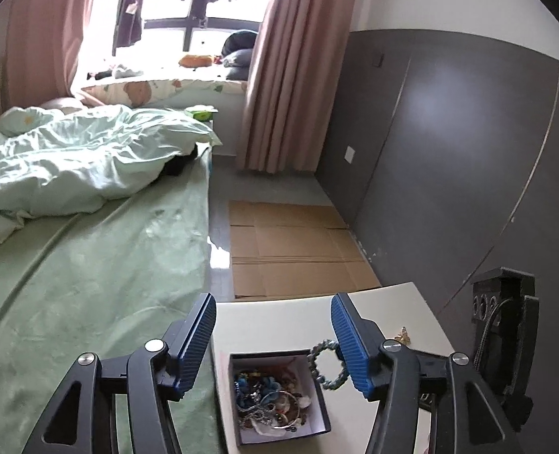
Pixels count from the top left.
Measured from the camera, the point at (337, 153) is 1.5 m away.
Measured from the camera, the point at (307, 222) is 1.4 m away.
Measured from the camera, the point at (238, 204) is 1.4 m away.
